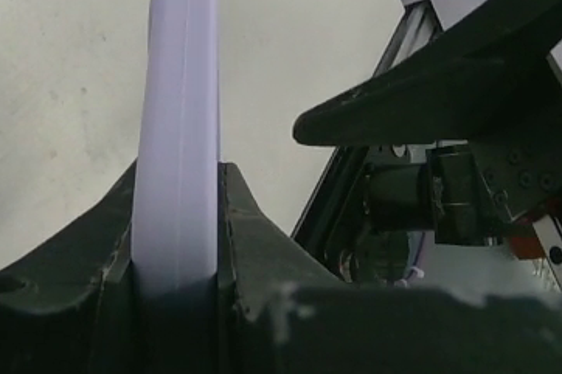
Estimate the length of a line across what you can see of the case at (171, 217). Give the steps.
Real span: about 1.3 cm
Opposite edges: (132, 217), (217, 217)
Span in pixels = 217 - 132 = 85 px
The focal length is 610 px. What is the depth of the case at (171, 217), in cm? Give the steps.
Distance = focal length * real span / span in pixels = 610 * 1.3 / 85 = 9.3 cm
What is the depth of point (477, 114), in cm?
22.8
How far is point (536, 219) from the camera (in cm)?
22.2
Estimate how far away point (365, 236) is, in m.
0.545
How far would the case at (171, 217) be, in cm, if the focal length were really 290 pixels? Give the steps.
Distance = focal length * real span / span in pixels = 290 * 1.3 / 85 = 4.4 cm
